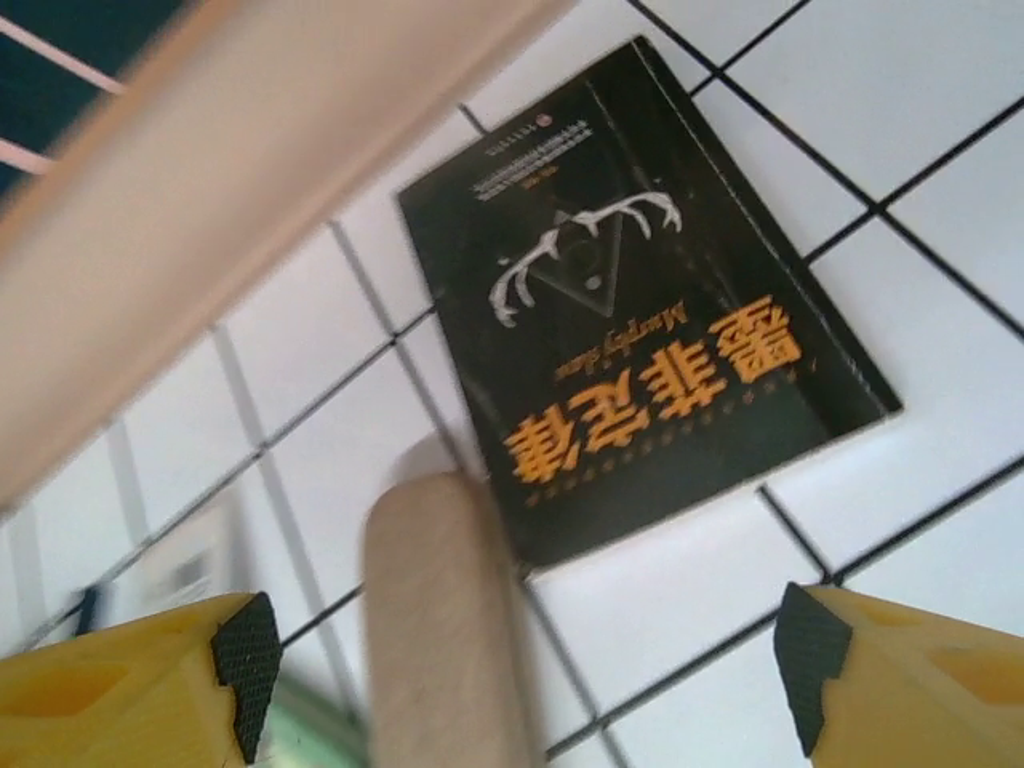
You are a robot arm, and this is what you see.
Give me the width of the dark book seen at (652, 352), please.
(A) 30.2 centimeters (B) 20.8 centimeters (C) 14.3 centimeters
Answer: C
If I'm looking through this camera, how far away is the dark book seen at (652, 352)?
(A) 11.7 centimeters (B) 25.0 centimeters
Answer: B
